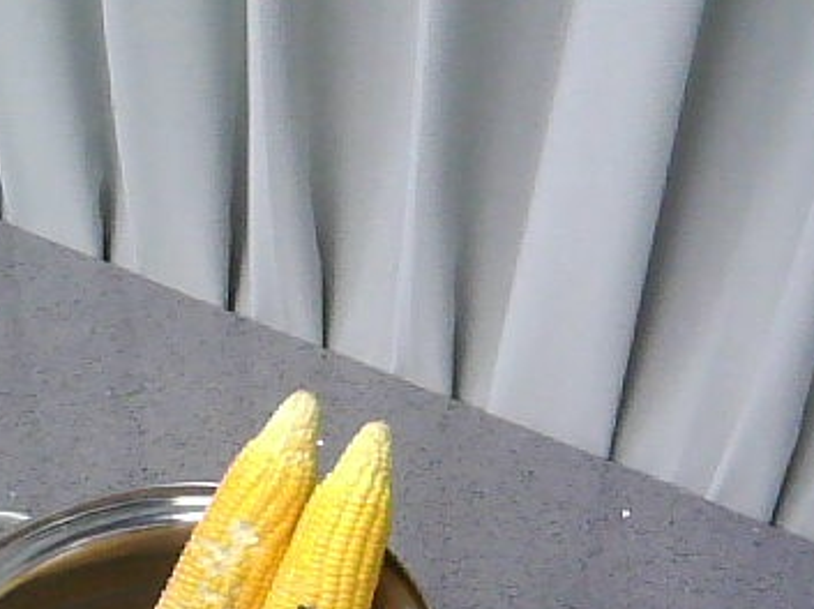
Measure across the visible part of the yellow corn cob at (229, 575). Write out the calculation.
Real span ≈ 4.4 cm
Endpoints: (181, 556), (267, 590)
Span in pixels = √((267 − 181)² + (590 − 556)²) = 92 px
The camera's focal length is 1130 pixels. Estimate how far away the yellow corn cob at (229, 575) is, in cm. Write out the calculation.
Distance = focal length × real span ÷ span in pixels = 1130 × 4.4 ÷ 92 = 54.0 cm
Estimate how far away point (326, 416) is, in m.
0.837
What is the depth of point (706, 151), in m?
0.682
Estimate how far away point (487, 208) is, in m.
0.779
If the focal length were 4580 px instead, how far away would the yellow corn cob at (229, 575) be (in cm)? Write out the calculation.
Distance = focal length × real span ÷ span in pixels = 4580 × 4.4 ÷ 92 = 219.0 cm
